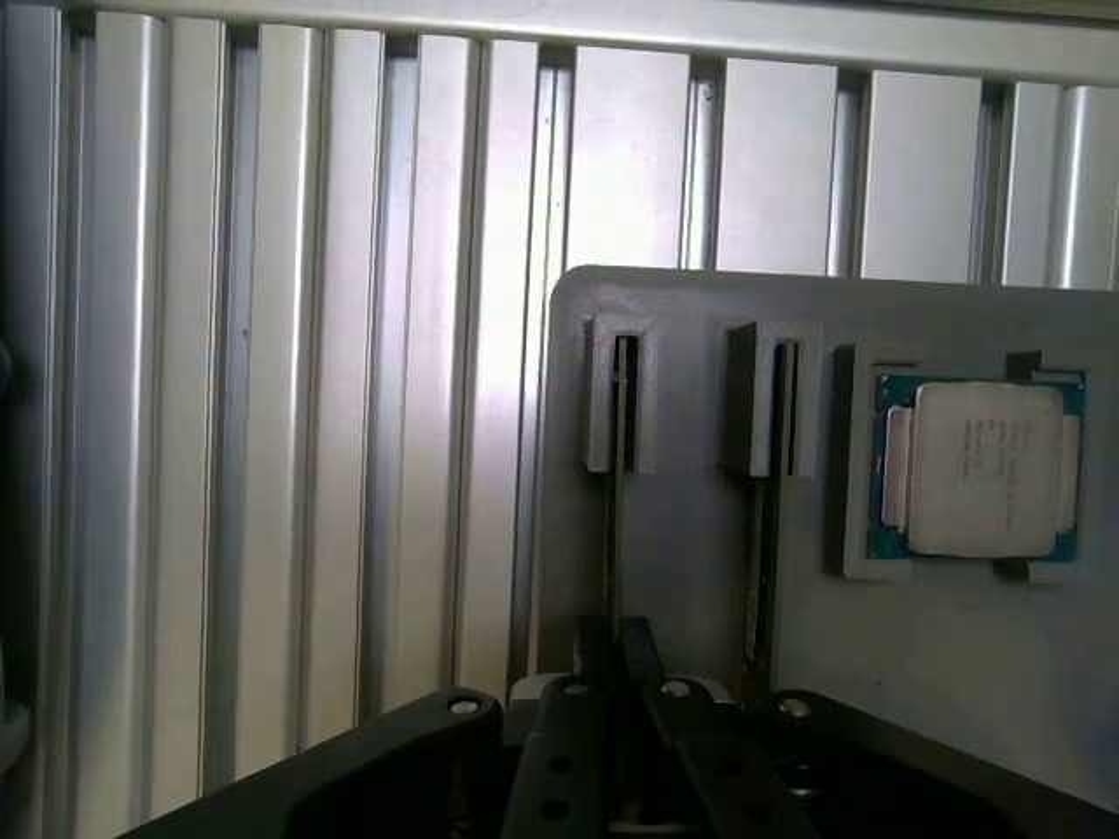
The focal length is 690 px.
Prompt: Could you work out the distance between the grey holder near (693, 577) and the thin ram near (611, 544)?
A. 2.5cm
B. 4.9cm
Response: A. 2.5cm

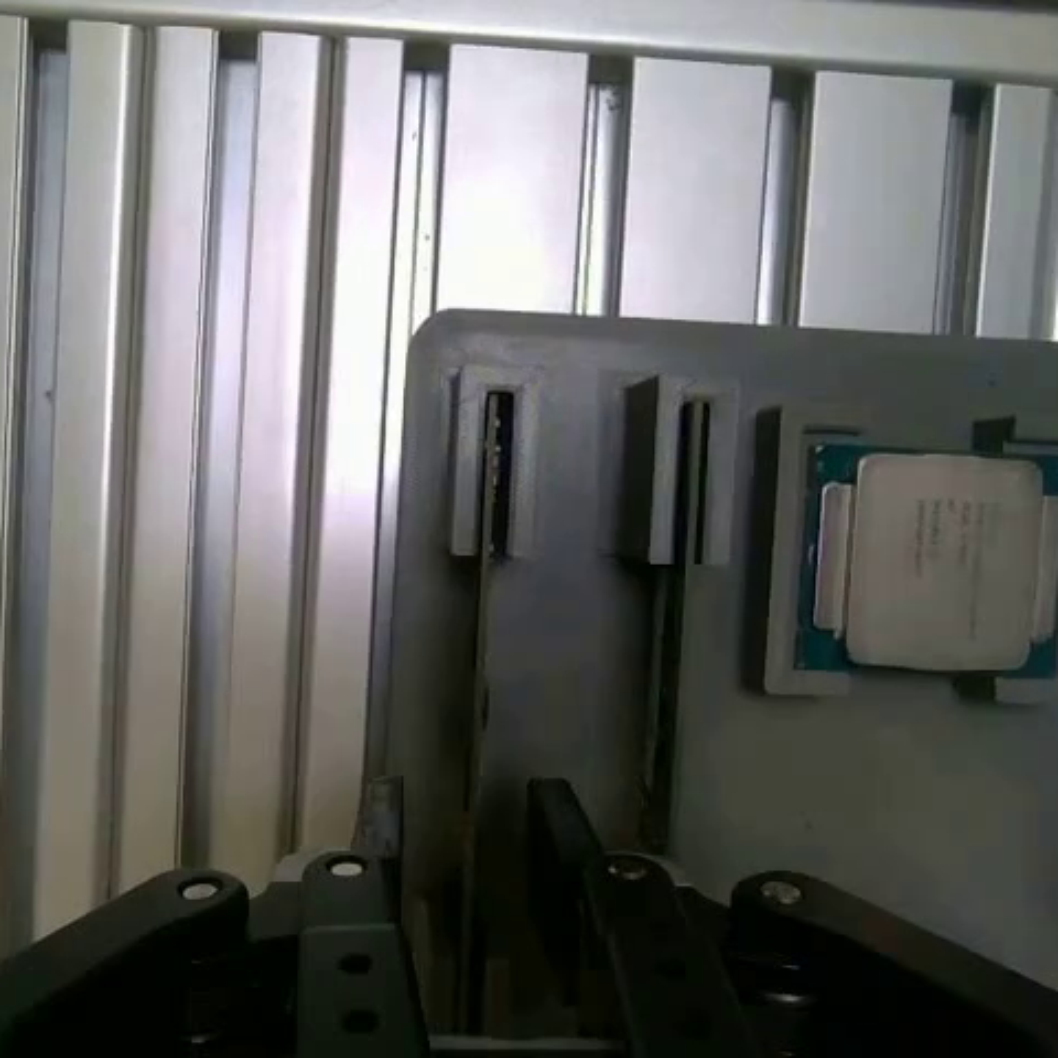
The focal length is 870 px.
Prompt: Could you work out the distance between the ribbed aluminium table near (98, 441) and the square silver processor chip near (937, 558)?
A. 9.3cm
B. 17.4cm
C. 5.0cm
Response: B. 17.4cm

